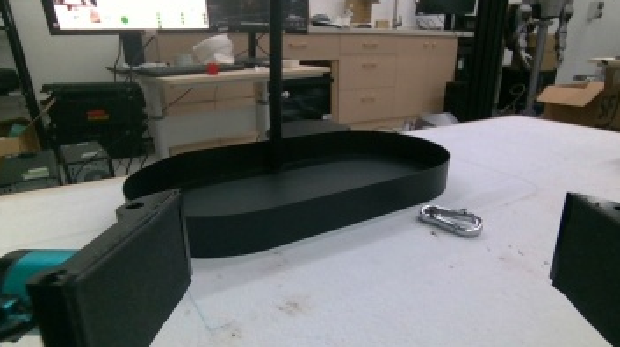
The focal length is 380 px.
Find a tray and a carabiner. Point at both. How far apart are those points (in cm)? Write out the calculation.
Tray: at (324, 207), depth ≈ 27.0 cm
Carabiner: at (452, 219), depth ≈ 29.0 cm
Difference across the image ≈ 9.8 cm
Depth difference = 29.0 − 27.0 = 2.0 cm
Straight-line distance = √(difference across the image² + depth difference²) = √(9.8² + 2.0²) = 10.0 cm
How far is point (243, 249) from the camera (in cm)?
24.9
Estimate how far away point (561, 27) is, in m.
3.208
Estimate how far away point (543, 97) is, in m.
2.115
